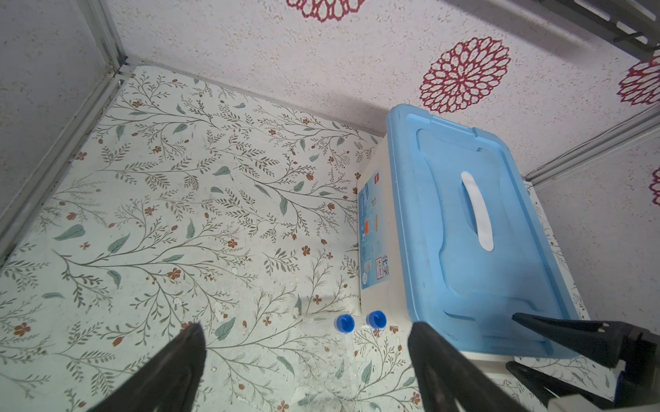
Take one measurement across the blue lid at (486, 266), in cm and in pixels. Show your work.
Physical size ≈ 32.1 cm
Opposite edges: (469, 128), (498, 353)
Apparent size = √((498 - 469)² + (353 - 128)²) = 227 px
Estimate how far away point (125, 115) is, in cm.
42.8
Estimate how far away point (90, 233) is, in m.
0.335
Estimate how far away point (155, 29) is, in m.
0.466
